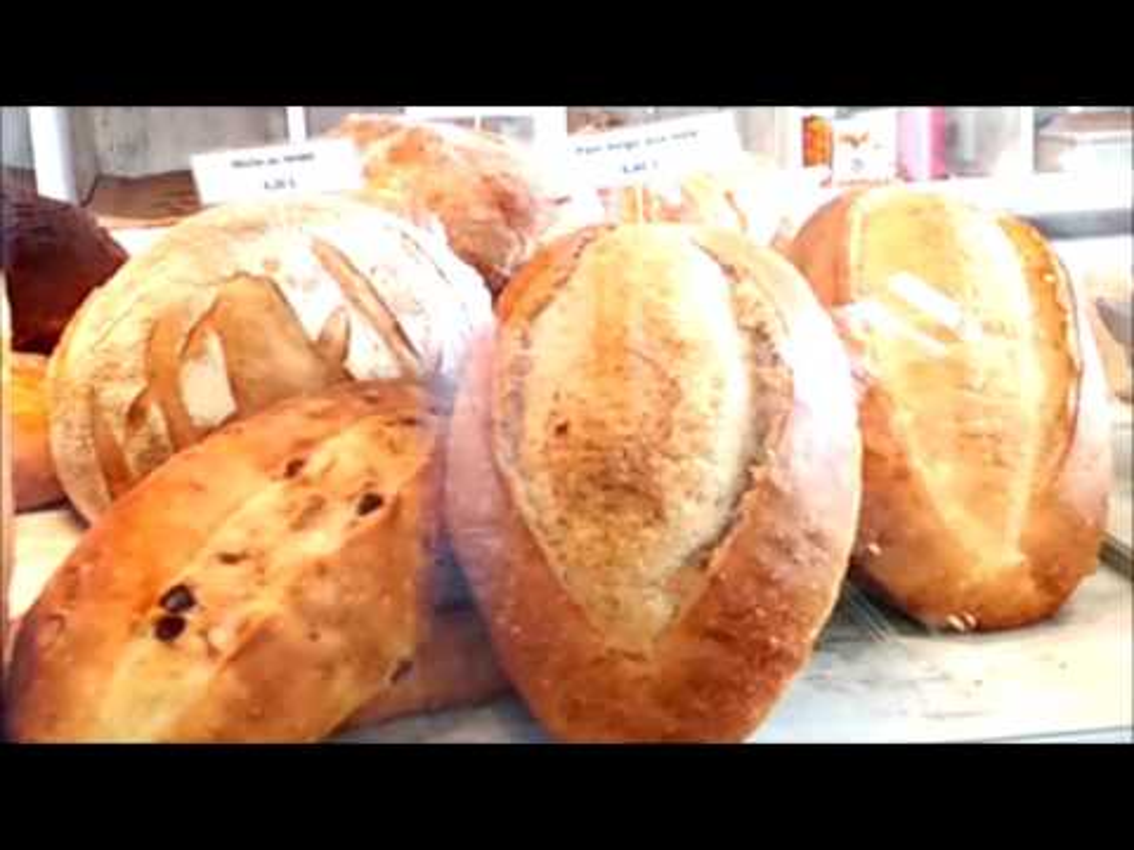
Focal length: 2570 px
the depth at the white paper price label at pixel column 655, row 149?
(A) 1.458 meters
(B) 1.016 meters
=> A
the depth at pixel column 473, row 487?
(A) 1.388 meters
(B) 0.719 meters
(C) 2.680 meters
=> A
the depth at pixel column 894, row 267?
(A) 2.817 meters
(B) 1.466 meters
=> B
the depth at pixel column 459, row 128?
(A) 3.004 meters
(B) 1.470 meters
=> B
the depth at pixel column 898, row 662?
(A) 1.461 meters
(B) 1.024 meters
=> A
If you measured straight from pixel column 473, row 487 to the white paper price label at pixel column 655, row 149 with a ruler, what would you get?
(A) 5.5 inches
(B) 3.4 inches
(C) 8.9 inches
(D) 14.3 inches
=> C
